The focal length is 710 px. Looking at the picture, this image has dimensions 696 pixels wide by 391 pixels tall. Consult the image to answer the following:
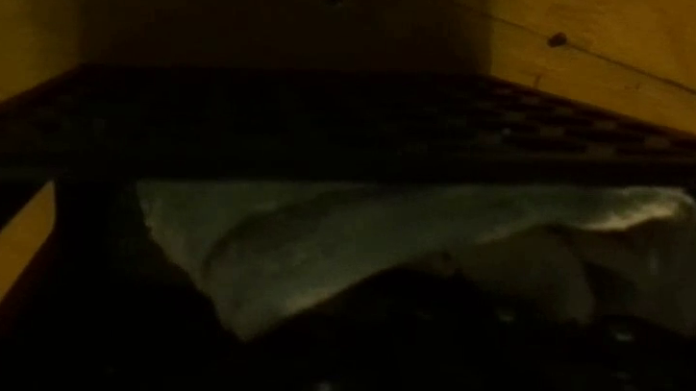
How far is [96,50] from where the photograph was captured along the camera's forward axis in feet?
0.711

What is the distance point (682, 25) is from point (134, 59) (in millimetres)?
184

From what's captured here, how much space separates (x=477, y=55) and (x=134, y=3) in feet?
0.370

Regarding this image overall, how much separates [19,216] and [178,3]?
0.289ft

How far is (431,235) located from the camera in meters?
0.135

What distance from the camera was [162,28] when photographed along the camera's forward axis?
0.717ft

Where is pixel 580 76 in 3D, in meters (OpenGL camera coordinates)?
(0.079, 0.041, -0.247)

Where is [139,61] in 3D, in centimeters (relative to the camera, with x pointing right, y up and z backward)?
(-6.6, 4.3, -22.0)

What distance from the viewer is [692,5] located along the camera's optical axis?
0.809 feet

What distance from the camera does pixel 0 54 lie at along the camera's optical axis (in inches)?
8.35

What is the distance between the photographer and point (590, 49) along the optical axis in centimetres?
24.5

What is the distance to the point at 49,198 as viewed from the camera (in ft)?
0.745

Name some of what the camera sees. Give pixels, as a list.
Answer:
- white towel [342, 241]

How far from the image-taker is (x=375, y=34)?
23.1cm

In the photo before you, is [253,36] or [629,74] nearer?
[253,36]
